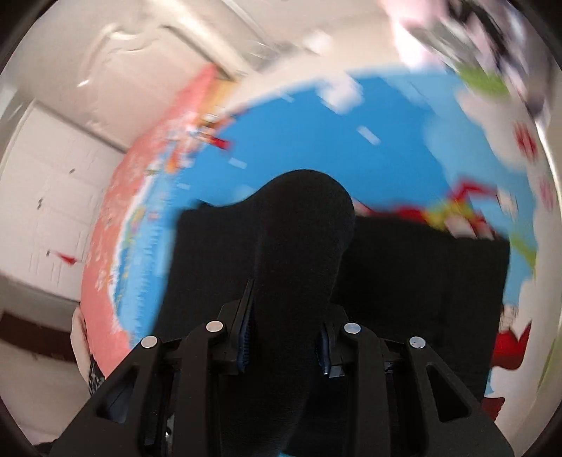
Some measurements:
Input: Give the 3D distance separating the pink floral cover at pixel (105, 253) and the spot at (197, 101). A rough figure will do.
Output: around 95 cm
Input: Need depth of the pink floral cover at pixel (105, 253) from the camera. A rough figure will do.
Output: around 91 cm
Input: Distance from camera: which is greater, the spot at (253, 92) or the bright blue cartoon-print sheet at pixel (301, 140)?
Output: the spot at (253, 92)
